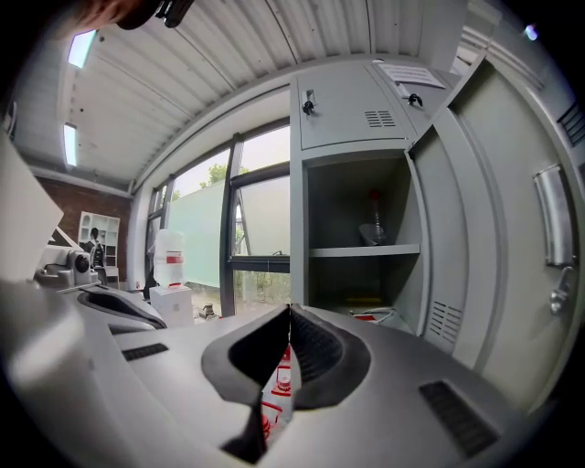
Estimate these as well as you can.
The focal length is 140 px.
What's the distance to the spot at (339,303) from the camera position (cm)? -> 49.1 centimeters
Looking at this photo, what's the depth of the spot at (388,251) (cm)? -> 26.7 centimeters
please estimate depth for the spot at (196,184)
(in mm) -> 1682 millimeters
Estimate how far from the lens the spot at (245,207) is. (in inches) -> 52.9 inches
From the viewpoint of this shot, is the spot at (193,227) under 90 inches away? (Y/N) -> Y
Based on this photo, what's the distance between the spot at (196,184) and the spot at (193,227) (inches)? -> 25.4 inches
